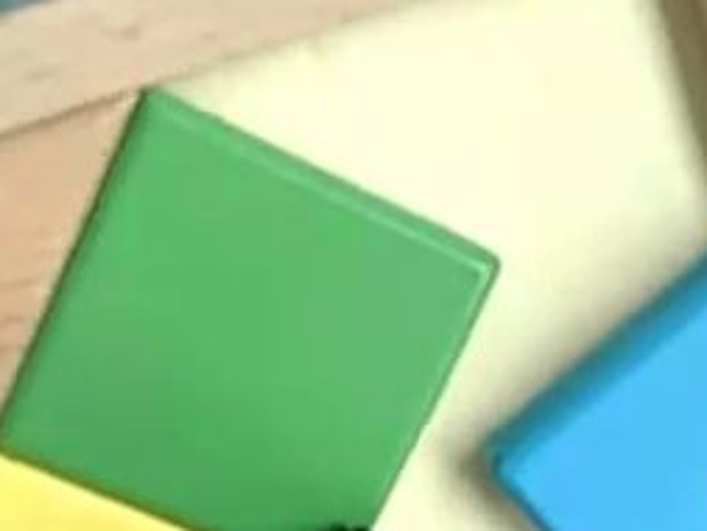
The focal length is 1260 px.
Operator: width of the green square at (247,336) in centimeters? Format: JSON
Robot: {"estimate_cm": 3.5}
Operator: Determine the distance from the small blue triangle at (658,448) to the green square at (247,336). Report lengths in centimeters. Format: JSON
Robot: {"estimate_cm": 4.0}
